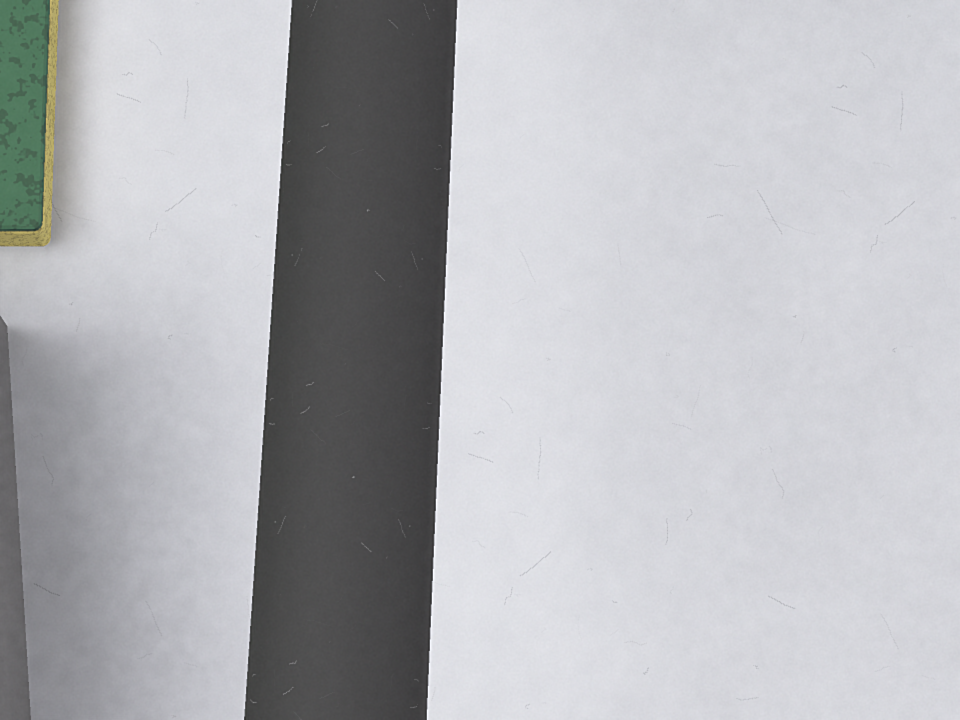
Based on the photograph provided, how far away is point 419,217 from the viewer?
871 mm

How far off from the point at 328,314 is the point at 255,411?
0.403m

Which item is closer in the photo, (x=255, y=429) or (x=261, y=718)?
(x=261, y=718)

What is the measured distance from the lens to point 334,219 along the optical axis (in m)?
0.865

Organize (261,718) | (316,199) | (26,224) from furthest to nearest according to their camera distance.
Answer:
1. (26,224)
2. (316,199)
3. (261,718)

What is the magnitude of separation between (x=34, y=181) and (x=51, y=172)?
2.8 cm

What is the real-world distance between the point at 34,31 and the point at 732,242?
0.268 metres

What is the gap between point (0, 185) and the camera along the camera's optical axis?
1.235m

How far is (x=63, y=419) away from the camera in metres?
1.252

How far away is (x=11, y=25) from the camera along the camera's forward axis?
1246 mm

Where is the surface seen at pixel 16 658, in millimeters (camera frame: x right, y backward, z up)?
(-163, -1203, -105)

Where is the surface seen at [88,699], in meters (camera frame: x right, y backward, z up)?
(-0.141, -1.233, -0.122)

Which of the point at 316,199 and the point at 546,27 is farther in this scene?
the point at 546,27

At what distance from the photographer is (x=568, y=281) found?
1.263 metres

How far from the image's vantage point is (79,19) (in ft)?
4.199

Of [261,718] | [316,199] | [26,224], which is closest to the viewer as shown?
[261,718]

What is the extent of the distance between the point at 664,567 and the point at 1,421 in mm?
245

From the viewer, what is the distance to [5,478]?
3.984ft

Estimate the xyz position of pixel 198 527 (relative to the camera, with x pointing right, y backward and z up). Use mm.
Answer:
(-102, -1245, -61)

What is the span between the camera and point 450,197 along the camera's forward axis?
1268mm

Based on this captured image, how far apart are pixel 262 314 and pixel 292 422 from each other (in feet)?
1.368
